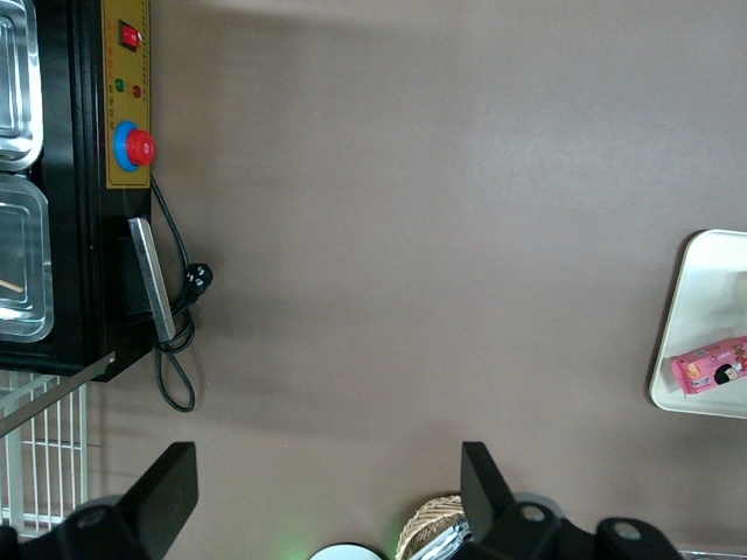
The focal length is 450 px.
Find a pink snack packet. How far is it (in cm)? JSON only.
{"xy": [714, 364], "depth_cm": 57.9}
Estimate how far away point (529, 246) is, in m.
0.603
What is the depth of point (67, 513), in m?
0.710
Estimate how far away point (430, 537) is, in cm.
66.8
